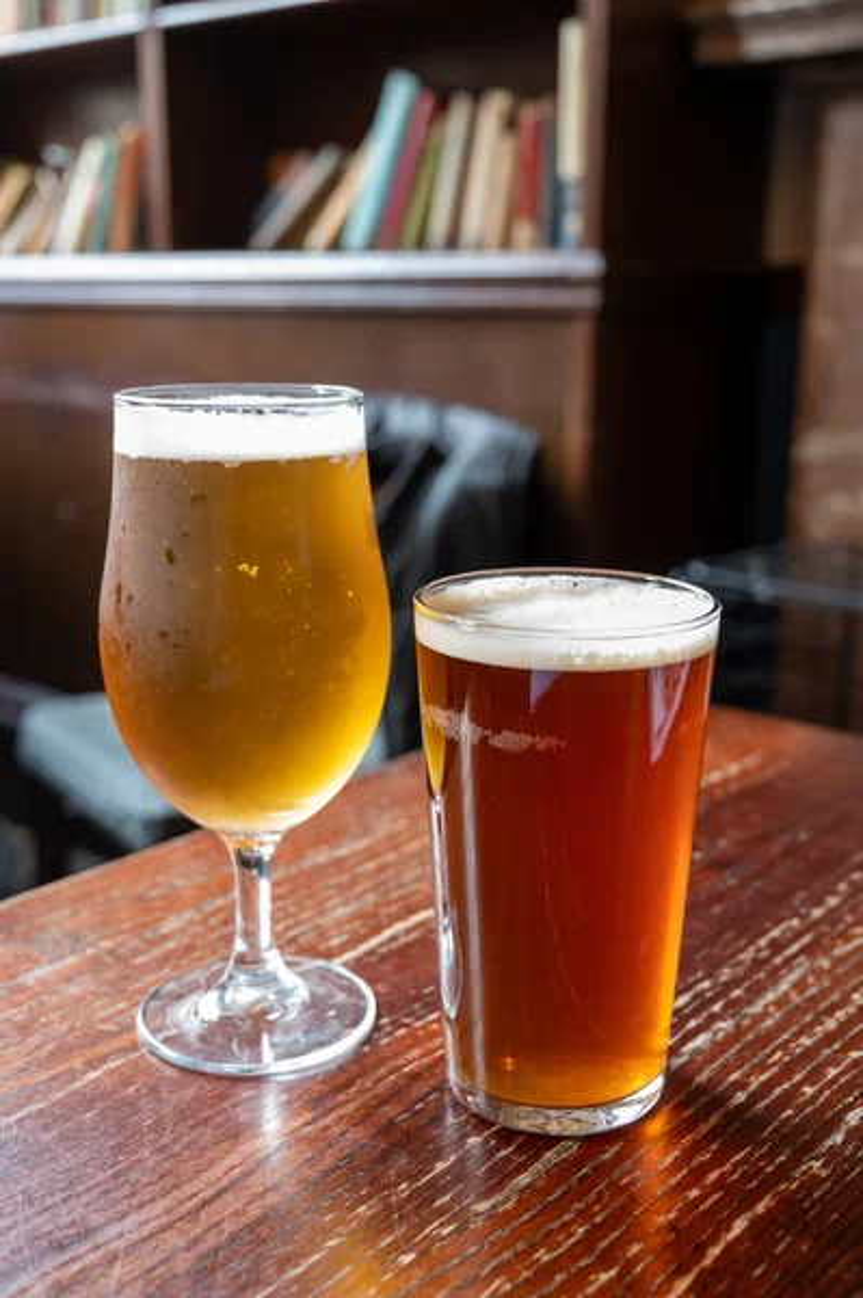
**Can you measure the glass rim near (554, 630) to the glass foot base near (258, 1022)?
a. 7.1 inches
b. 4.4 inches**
a

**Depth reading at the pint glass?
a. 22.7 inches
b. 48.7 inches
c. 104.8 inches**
a

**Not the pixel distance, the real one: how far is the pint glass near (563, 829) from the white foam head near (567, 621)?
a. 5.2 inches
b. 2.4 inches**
b

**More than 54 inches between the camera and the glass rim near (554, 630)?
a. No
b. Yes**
a

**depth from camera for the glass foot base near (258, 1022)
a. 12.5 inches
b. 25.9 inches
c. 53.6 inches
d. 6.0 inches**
b

